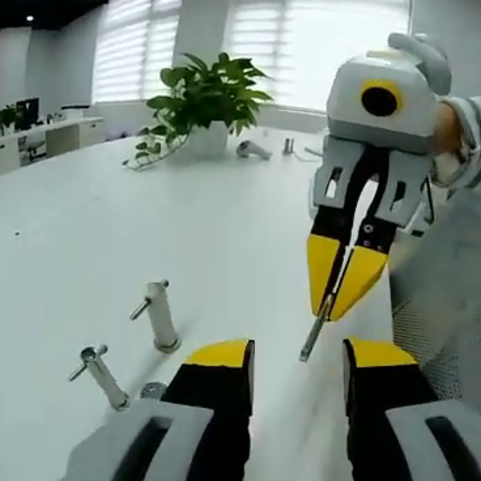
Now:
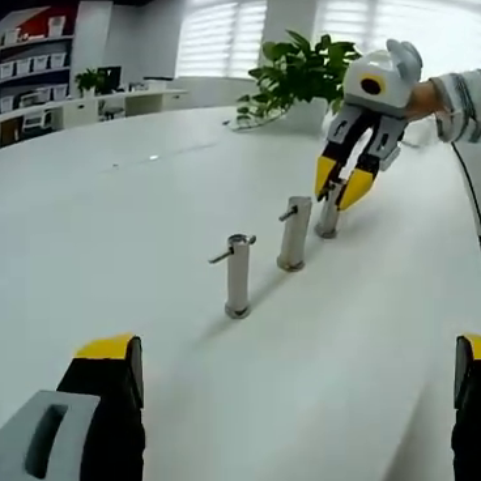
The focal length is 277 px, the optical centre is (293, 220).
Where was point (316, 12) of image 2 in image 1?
[226, 24]
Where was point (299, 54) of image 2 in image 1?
[196, 76]
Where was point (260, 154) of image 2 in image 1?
[154, 199]
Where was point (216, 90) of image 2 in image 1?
[130, 115]
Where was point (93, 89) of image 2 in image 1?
[13, 125]
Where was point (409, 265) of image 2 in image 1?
[300, 323]
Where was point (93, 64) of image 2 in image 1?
[13, 98]
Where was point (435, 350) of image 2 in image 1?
[325, 427]
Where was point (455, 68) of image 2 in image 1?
hidden
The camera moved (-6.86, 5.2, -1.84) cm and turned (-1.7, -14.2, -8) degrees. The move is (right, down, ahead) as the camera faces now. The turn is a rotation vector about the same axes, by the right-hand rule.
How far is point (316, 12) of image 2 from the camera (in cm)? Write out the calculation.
Same point in image 1: (226, 24)
Lens distortion: too large to triangulate
Depth ≈ 225.2 cm
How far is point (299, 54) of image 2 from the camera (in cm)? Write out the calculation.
Same point in image 1: (196, 76)
Lens distortion: too large to triangulate
Depth ≈ 82.5 cm
